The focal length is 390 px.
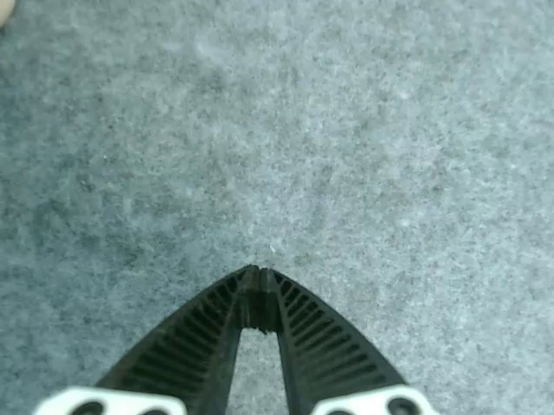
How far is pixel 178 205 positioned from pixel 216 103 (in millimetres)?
39

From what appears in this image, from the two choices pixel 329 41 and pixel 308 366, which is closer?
pixel 308 366

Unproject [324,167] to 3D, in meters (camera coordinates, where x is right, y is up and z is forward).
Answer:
(0.014, 0.015, 0.142)

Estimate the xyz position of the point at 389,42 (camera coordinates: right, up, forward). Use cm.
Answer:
(3.9, 6.3, 14.9)

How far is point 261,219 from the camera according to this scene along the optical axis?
13.7 centimetres

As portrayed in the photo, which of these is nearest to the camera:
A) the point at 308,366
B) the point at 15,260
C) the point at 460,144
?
the point at 308,366

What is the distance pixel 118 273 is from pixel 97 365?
0.099 feet

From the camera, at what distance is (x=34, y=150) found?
130 millimetres

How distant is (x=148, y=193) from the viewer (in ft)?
0.437

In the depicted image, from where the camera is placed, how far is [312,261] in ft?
0.454

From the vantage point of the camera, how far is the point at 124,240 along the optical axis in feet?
0.430

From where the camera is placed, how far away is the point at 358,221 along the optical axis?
142mm

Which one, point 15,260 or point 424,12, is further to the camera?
point 424,12

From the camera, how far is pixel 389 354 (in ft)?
0.460

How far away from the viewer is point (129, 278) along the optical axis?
0.428 feet

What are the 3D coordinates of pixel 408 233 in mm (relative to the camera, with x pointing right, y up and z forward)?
(45, -10, 144)

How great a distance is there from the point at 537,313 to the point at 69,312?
0.167 metres

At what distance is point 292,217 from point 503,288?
84 millimetres

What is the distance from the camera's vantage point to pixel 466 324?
0.473ft

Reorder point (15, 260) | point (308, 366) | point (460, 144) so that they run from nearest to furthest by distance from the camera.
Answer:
point (308, 366), point (15, 260), point (460, 144)

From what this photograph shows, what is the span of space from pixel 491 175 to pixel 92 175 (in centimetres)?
14.5

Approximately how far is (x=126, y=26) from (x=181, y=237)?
3.01 inches

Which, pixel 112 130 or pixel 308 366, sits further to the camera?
pixel 112 130
